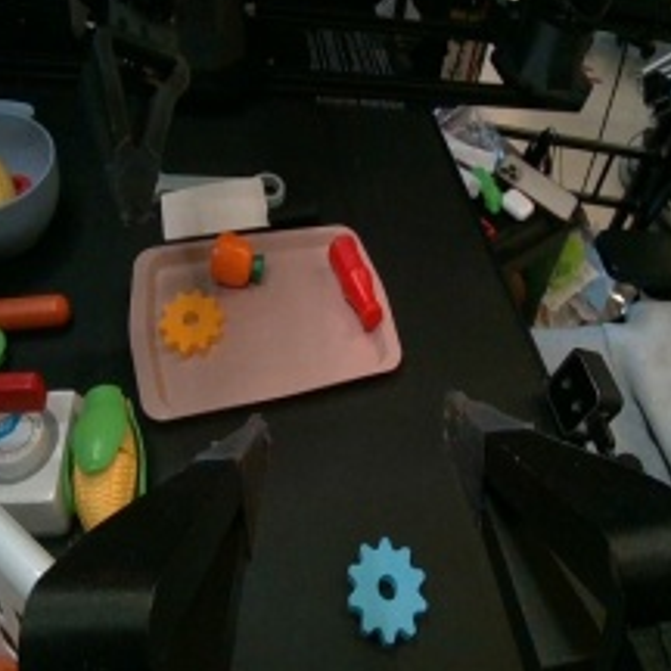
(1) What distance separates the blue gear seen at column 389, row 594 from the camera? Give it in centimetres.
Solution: 32.6
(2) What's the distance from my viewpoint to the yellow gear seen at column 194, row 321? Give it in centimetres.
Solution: 43.8
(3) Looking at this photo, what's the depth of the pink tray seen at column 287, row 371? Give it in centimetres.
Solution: 42.2
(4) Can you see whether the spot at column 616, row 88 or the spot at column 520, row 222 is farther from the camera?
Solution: spot at column 616, row 88
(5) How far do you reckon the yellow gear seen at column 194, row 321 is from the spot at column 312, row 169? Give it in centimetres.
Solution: 22.8
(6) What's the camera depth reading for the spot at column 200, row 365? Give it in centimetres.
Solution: 41.5
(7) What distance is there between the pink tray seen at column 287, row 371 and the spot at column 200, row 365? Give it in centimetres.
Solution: 7.3
